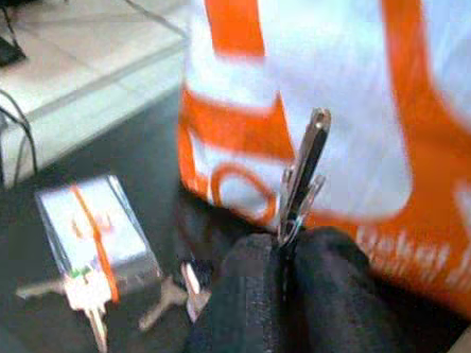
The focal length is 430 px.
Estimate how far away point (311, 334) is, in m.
0.066
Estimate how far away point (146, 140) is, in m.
0.406
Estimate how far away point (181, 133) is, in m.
0.348
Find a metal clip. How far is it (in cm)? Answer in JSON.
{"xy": [301, 188], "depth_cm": 9.2}
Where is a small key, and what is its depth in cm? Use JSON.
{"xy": [174, 296], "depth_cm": 29.5}
